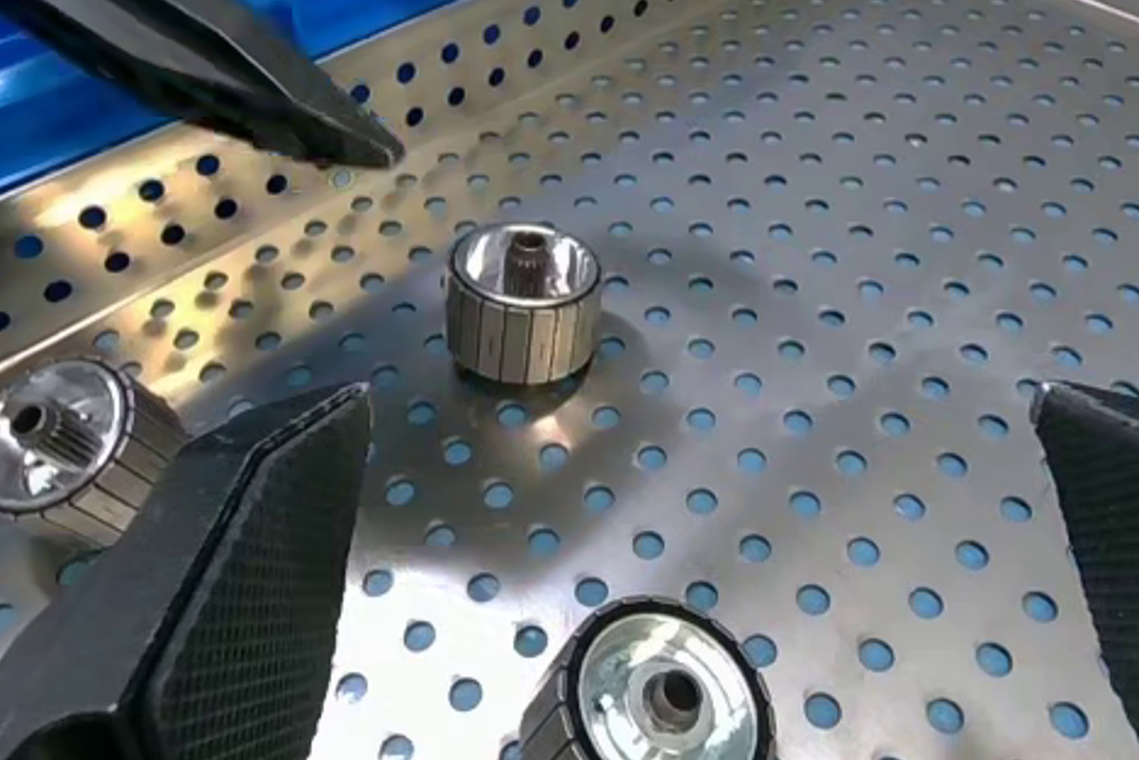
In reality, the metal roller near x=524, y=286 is 3.3 centimeters wide.
